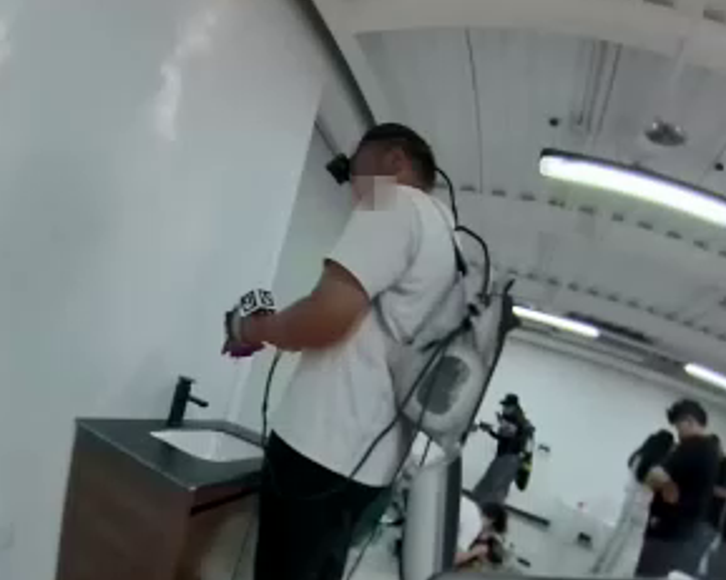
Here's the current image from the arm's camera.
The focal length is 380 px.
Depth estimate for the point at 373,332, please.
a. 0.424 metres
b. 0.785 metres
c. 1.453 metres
b
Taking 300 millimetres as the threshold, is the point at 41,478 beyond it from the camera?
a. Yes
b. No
a
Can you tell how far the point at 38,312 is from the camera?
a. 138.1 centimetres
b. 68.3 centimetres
b
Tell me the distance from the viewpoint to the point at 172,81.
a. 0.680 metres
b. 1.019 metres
b
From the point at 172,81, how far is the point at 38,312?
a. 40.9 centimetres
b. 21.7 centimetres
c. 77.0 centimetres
c
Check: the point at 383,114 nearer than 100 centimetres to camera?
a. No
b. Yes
a
